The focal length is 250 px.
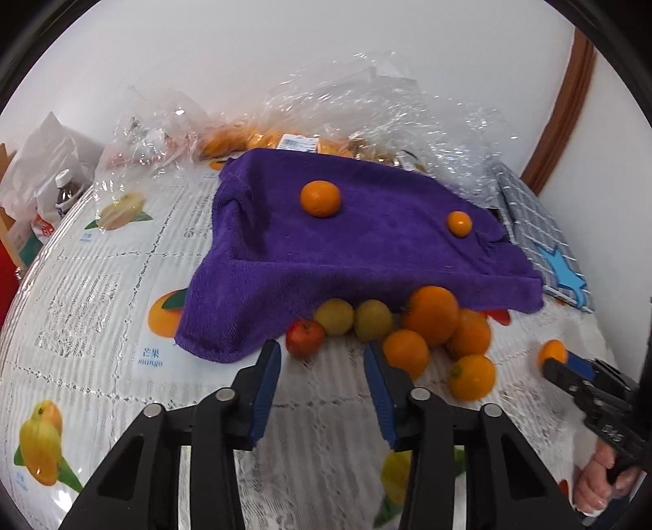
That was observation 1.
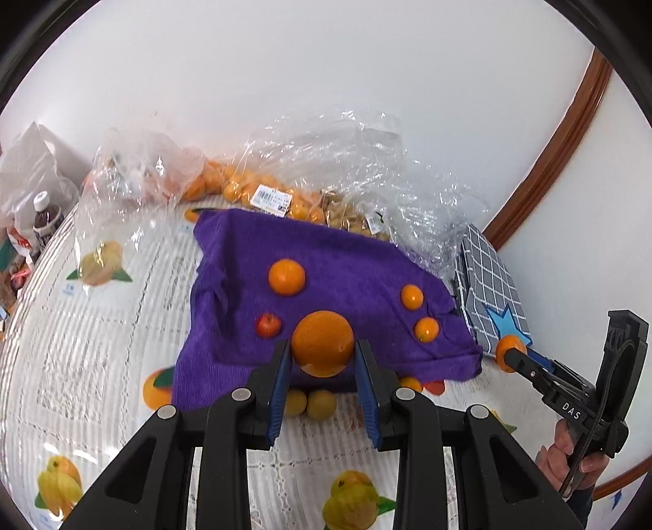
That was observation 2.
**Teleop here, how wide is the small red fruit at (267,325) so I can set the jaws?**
approx. 24 millimetres

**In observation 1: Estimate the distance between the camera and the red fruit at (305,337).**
approx. 140 millimetres

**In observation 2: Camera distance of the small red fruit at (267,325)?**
approx. 222 millimetres

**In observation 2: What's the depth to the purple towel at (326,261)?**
approx. 344 millimetres

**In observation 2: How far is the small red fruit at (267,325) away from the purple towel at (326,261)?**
approx. 151 millimetres

